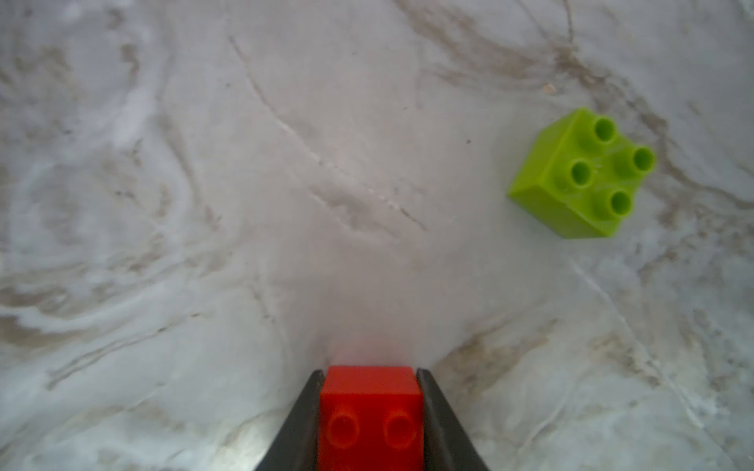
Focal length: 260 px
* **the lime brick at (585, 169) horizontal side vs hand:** right
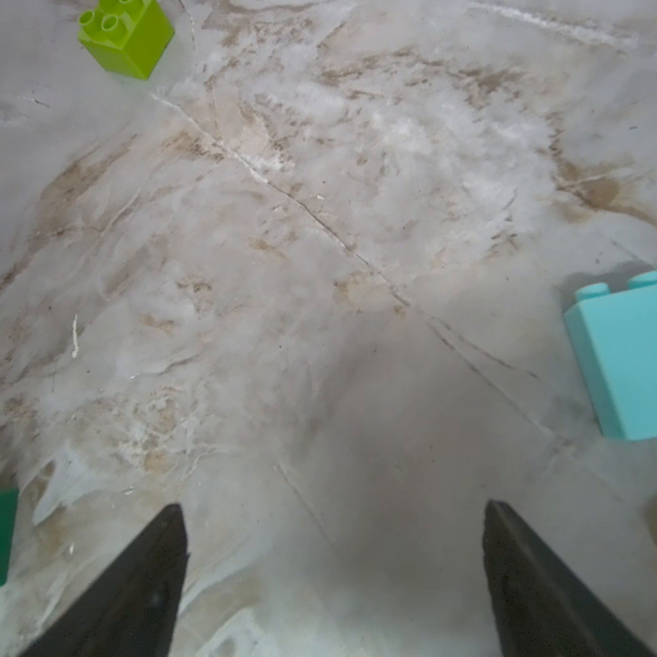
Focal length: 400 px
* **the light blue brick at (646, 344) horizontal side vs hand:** right
